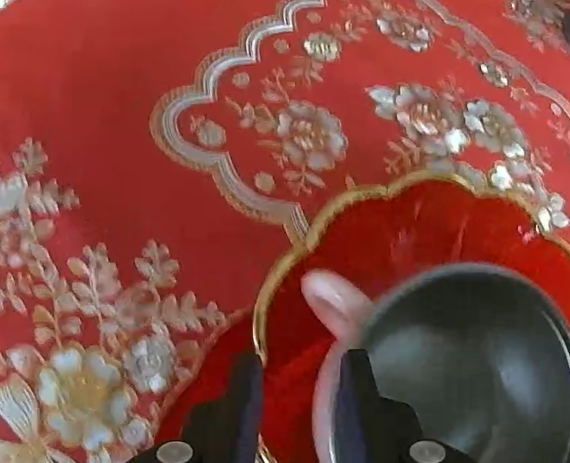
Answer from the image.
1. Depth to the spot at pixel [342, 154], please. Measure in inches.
11.2 inches.
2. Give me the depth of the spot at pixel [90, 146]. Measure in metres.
0.252 metres.
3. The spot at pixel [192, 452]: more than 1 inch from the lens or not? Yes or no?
Yes.
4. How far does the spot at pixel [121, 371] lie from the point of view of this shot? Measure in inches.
8.3 inches.
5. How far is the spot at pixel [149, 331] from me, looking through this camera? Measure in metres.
0.222 metres.
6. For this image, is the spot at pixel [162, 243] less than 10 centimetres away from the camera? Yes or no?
No.
